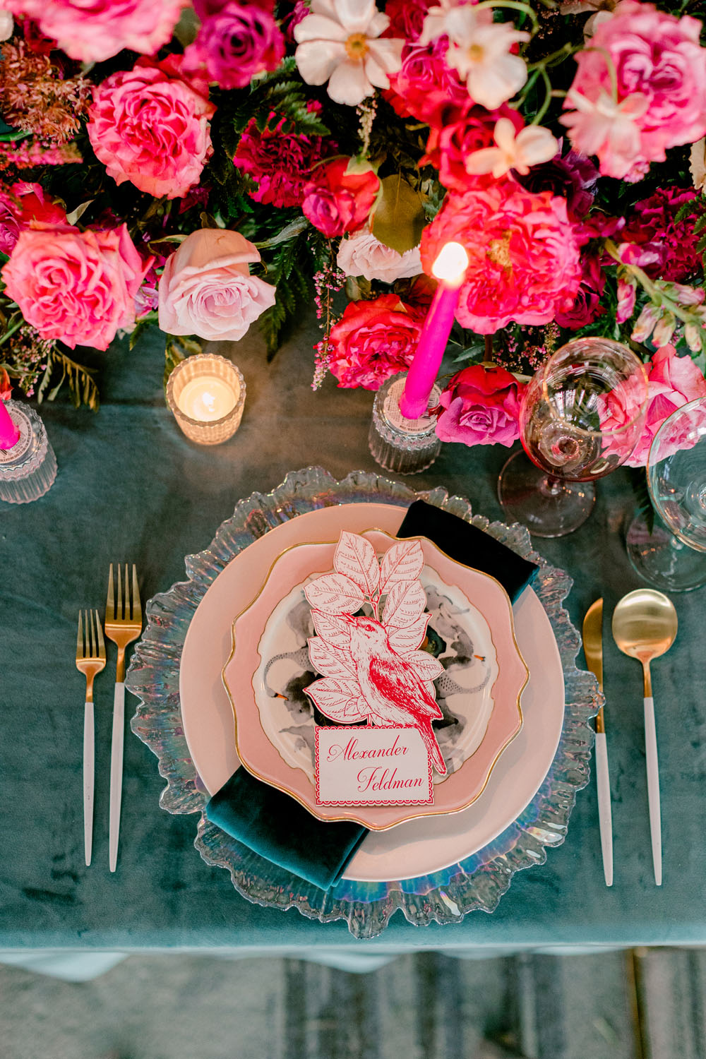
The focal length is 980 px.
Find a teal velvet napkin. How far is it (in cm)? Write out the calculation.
Location: (282, 811)
Edges: (266, 856), (481, 531)
Span in the image = √((481 − 266)² + (856 − 531)²) = 390 px
Real span ≈ 25.2 cm
Distance = focal length × real span / span in the image = 980 × 25.2 / 390 = 63.3 cm
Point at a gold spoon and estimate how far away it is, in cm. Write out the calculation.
Location: (647, 644)
Edges: (642, 589), (657, 885)
Span in the image = √((657 − 642)² + (885 − 589)²) = 296 px
Real span ≈ 22.7 cm
Distance = focal length × real span / span in the image = 980 × 22.7 / 296 = 75.2 cm
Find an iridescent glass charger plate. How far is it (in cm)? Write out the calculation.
Location: (356, 896)
Edges: (188, 575), (521, 868)
Span in the image = √((521 − 188)² + (868 − 575)²) = 444 px
Real span ≈ 30.8 cm
Distance = focal length × real span / span in the image = 980 × 30.8 / 444 = 68.0 cm
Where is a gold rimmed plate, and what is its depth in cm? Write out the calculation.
Location: (458, 688)
Edges: (224, 680), (526, 680)
Span in the image = 526 − 224 = 302 px
Real span ≈ 20.2 cm
Distance = focal length × real span / span in the image = 980 × 20.2 / 302 = 65.5 cm
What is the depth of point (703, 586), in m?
0.775
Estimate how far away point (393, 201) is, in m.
0.623
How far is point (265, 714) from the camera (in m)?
0.642
